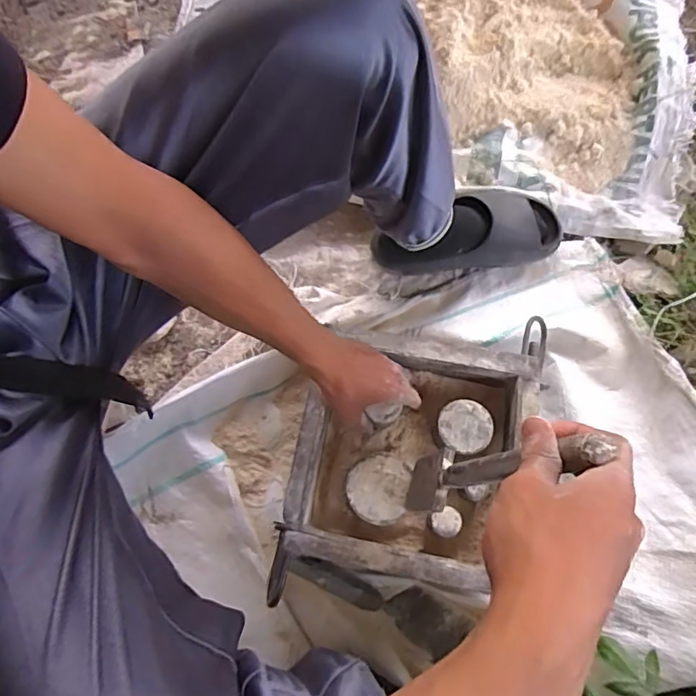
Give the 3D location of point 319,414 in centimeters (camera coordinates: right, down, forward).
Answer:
(-3.1, 7.2, 58.7)

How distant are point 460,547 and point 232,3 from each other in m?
0.538

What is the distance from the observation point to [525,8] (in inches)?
34.11

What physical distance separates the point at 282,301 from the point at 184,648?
243 millimetres

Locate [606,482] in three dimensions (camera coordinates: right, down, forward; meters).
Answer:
(0.123, 0.064, 0.261)

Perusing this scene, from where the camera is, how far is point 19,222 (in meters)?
0.375

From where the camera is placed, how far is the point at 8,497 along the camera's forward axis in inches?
12.79

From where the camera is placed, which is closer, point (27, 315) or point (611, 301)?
point (27, 315)

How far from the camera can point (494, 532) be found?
0.251 metres

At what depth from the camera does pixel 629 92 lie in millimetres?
836

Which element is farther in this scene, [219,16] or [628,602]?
[628,602]

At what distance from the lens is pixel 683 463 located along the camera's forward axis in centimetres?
60.1

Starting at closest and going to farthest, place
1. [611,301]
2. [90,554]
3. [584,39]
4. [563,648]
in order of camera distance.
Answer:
[563,648] → [90,554] → [611,301] → [584,39]

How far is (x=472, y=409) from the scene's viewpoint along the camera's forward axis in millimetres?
589

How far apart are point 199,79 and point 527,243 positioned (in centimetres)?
52.1

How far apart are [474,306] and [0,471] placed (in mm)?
562

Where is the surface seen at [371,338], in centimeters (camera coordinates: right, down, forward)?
(2.6, -1.1, 60.8)

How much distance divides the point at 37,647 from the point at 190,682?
72mm

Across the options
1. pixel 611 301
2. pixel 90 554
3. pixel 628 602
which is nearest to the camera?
pixel 90 554

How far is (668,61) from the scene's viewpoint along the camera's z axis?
0.818 metres

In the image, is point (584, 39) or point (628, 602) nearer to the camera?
point (628, 602)

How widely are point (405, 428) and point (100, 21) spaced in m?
0.819

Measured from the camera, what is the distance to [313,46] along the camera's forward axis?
0.314m
